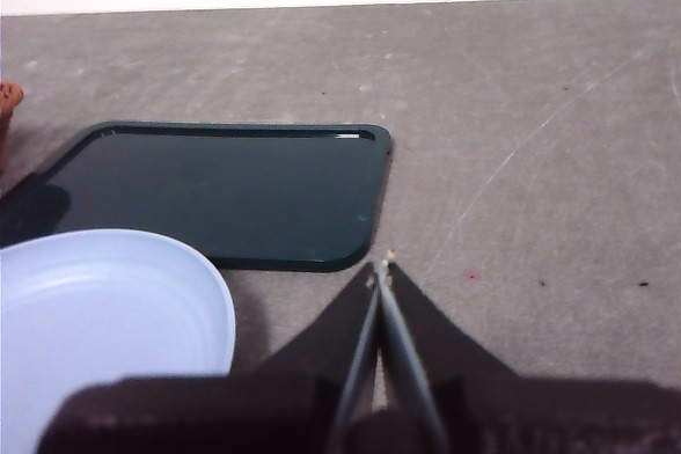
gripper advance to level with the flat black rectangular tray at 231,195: 9.0 in.
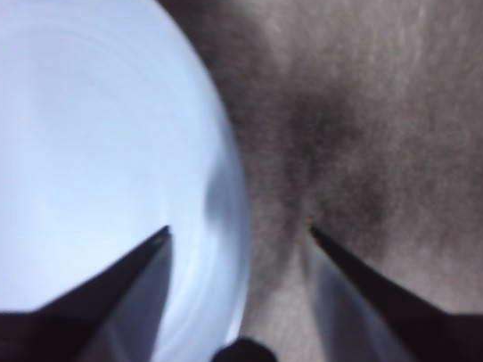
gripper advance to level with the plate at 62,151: 2.1 in.
